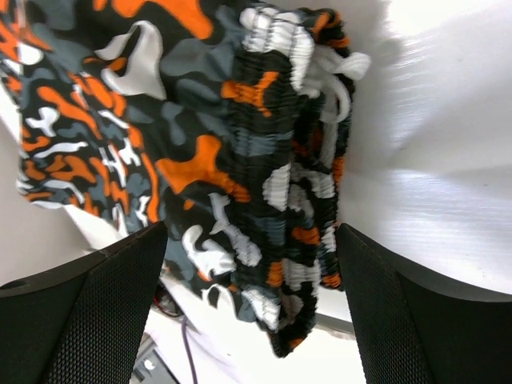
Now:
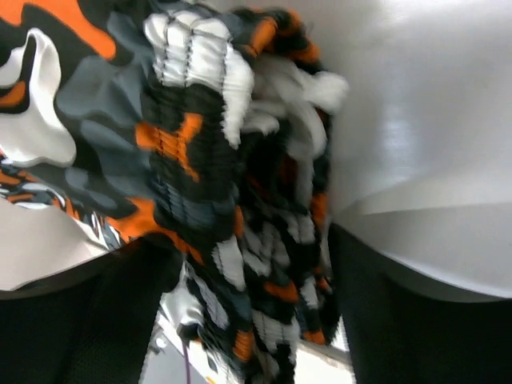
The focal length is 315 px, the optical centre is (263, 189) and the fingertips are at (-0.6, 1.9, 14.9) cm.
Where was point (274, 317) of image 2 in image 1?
[299, 261]
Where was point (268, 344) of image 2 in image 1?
[292, 286]
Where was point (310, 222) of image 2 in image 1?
[331, 180]
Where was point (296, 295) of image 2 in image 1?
[318, 242]
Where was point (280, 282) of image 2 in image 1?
[307, 224]
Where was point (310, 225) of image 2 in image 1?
[331, 182]
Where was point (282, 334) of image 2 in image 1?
[306, 277]
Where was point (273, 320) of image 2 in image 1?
[298, 265]
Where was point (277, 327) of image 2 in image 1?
[301, 271]
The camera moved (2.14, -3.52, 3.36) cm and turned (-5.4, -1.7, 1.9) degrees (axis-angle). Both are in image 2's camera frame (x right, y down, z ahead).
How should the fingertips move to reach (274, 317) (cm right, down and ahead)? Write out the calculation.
In image 1: (299, 261)
Lens distortion: small
With the camera's turn undone = (299, 261) rotated by (5.4, 1.7, -1.9) degrees = (310, 229)
Disparity in y = 229 - 317 = -88 px
Pixels from centre = 229 - 189 = 40 px
Depth = (focal length * move down - pixels from centre * move ahead) / disparity = (315 * (-3.52) - 40 * 3.36) / (-88) = (-1108.8 - 134.4) / (-88) = -1243.2 / (-88) = 14.1 cm
Right of the camera = (x - centre x) * depth / focal length = (274 - 263) * 14.1 / 315 = 0.5 cm
Down from the camera = (y - centre y) * depth / focal length = (317 - 189) * 14.1 / 315 = 5.7 cm
From the fingertips = (right, down, depth) - fingertips = (0.5, 5.7, 14.1) - (-0.6, 1.9, 14.9) = (1.1, 3.8, -0.8) cm
Is that point where the fingertips would close? no
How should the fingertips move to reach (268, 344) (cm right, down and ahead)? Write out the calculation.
In image 1: (292, 286)
Lens distortion: small
With the camera's turn undone = (292, 286) rotated by (5.4, 1.7, -1.9) degrees = (303, 253)
Disparity in y = 253 - 344 = -91 px
Pixels from centre = 253 - 189 = 64 px
Depth = (focal length * move down - pixels from centre * move ahead) / disparity = (315 * (-3.52) - 64 * 3.36) / (-91) = (-1108.8 - 215.04) / (-91) = -1323.84 / (-91) = 14.5 cm
Right of the camera = (x - centre x) * depth / focal length = (268 - 263) * 14.5 / 315 = 0.2 cm
Down from the camera = (y - centre y) * depth / focal length = (344 - 189) * 14.5 / 315 = 7.1 cm
From the fingertips = (right, down, depth) - fingertips = (0.2, 7.1, 14.5) - (-0.6, 1.9, 14.9) = (0.8, 5.2, -0.4) cm
Is that point where the fingertips would close? no
